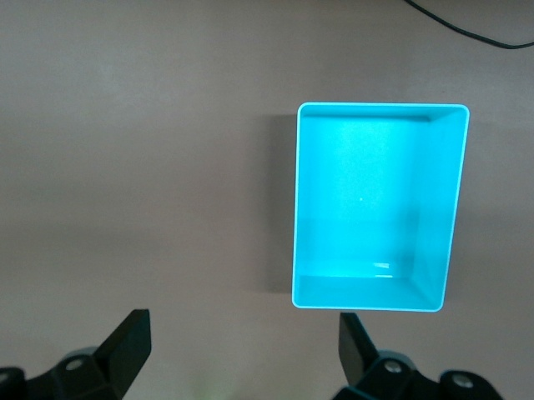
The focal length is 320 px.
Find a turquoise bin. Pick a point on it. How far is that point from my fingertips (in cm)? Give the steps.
Where the fingertips would meet: pixel (247, 318), depth ~ 16.4 cm
Turquoise bin: pixel (377, 187), depth ~ 57.4 cm
Forward = object depth - fingertip depth = 57.4 - 16.4 = 41.0 cm
Right of the fingertips ~ 20.4 cm
Down from the fingertips ~ -8.4 cm
Distance = sqrt(forward**2 + right**2 + down**2) = sqrt(41.0**2 + 20.4**2 + (-8.4)**2) = 46.6 cm
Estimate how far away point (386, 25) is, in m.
0.519
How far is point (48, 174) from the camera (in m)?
0.597
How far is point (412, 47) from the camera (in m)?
0.524
